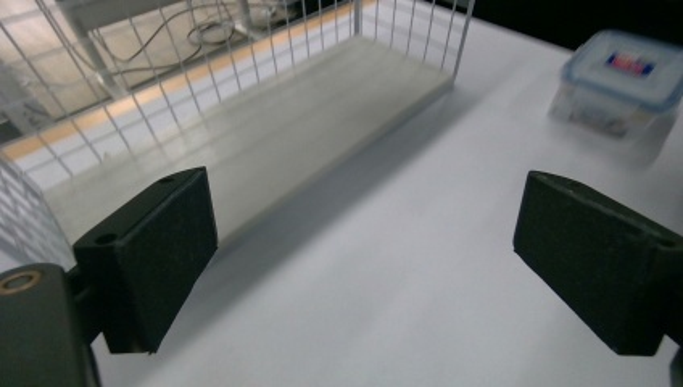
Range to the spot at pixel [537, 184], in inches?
Around 3.5 inches.
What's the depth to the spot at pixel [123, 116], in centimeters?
Close to 38.0 centimeters.
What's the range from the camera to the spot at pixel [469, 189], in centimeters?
That's 30.4 centimeters.
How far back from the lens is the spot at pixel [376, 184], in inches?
Estimated at 12.2 inches.
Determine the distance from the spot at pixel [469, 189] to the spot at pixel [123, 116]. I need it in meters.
Straight line: 0.368 meters.
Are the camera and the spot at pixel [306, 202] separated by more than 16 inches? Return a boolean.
False
